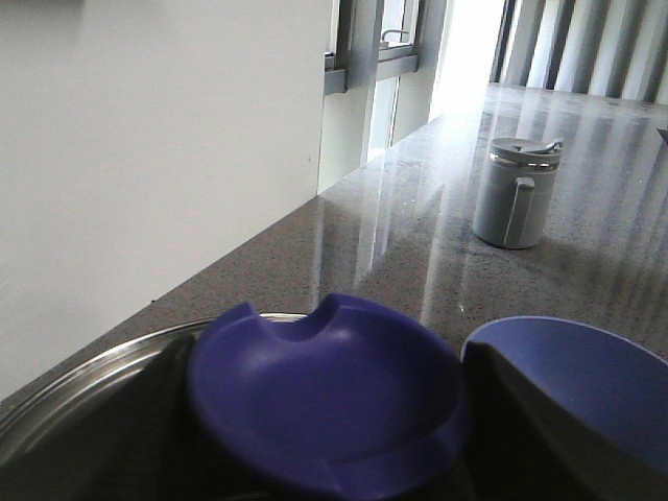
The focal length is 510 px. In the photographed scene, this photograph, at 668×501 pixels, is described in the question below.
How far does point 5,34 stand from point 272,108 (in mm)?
318

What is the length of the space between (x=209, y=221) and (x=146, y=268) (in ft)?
0.301

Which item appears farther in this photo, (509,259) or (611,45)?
(611,45)

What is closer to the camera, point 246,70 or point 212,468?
point 212,468

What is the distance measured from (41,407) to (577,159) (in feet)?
3.697

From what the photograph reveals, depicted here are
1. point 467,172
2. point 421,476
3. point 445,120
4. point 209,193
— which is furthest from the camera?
point 445,120

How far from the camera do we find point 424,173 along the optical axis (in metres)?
0.922

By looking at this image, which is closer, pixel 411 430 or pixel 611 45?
pixel 411 430

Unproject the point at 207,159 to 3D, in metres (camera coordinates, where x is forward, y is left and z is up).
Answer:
(0.500, 0.124, 0.068)

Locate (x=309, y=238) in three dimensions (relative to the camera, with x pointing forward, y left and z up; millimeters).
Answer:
(633, 31, -11)

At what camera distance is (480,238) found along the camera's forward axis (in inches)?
26.53

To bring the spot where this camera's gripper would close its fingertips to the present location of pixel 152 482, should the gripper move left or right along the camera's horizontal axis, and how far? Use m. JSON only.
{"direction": "left", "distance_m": 0.029}

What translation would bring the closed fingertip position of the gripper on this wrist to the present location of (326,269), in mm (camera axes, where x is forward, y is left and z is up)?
(448, 9, -11)

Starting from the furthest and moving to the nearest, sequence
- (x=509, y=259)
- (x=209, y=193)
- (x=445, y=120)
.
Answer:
(x=445, y=120)
(x=509, y=259)
(x=209, y=193)

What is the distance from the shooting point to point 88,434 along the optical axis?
70 mm

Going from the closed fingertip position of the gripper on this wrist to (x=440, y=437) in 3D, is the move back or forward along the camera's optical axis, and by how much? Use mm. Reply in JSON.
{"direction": "back", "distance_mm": 28}

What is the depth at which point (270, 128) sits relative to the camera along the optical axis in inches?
23.54

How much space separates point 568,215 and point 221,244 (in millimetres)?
526

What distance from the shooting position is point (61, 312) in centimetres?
38.0

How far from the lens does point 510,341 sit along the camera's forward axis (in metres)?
0.375

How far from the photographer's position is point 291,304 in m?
0.495

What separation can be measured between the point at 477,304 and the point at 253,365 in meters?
0.454

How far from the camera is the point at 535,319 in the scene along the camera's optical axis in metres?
0.384

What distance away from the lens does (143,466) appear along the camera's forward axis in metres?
0.078

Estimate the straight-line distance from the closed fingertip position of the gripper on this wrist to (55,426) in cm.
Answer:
12.1

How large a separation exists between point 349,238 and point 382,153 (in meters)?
0.411

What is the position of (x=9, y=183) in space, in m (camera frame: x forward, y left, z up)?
(0.320, 0.200, 0.029)
